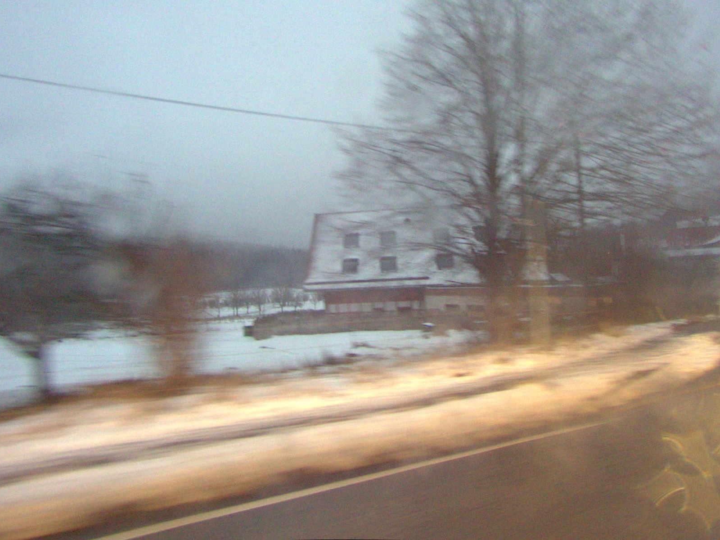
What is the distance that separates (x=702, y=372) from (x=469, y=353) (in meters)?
4.32

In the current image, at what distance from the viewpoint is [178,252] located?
262 inches

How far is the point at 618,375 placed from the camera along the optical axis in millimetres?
7445

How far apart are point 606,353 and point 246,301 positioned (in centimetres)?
791

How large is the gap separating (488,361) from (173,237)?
5.95 metres

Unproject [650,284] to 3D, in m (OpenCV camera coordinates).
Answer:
(12.03, 0.56, 18.65)

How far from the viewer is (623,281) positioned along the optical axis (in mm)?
16755

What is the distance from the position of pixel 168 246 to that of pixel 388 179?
7.59m

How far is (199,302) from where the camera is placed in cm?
668

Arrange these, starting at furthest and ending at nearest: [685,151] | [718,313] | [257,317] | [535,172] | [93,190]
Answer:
[257,317] → [718,313] → [535,172] → [93,190] → [685,151]

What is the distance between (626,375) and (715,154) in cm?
701

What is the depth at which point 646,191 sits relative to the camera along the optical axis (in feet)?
35.6

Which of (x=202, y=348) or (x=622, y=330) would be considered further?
(x=622, y=330)

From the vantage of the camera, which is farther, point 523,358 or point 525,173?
point 525,173

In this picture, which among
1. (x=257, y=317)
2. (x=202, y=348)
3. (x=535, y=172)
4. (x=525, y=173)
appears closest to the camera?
(x=202, y=348)

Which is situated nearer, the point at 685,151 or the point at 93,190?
the point at 685,151

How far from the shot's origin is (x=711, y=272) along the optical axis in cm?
2193

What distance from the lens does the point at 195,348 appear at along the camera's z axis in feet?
22.7

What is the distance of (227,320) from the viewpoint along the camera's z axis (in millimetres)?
6782

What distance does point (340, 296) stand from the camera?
39.5 meters

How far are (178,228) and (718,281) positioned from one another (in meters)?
27.4

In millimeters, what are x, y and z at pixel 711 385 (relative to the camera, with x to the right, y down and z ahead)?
(6074, 1931, 7809)

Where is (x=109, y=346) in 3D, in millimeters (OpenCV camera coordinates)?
(-3566, 1047, 6199)
